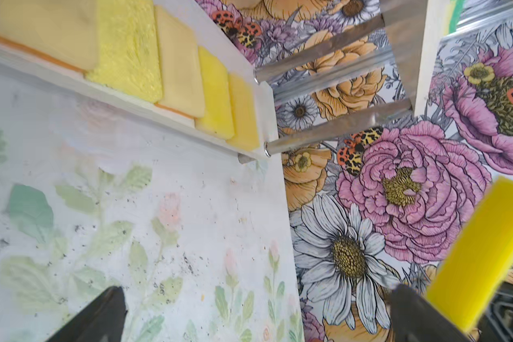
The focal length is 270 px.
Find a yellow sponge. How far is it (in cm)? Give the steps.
Location: (216, 123)
Edge pixels: (215, 57), (215, 136)
Apparent size = 136 − 57 = 79 px
Physical size ≈ 11.5 cm
Depth = focal length × physical size / apparent size = 270 × 11.5 / 79 = 39.3 cm
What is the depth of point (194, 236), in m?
0.402
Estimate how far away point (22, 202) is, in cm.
22.9
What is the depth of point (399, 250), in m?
0.694
